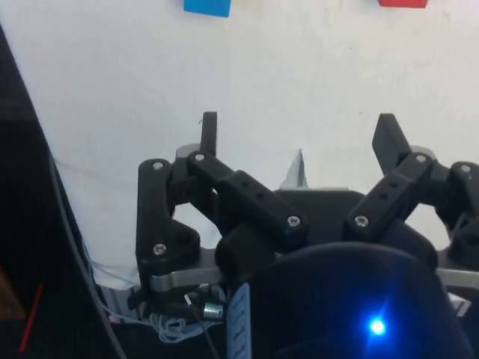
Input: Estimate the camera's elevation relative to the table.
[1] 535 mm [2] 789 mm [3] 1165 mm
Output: 1
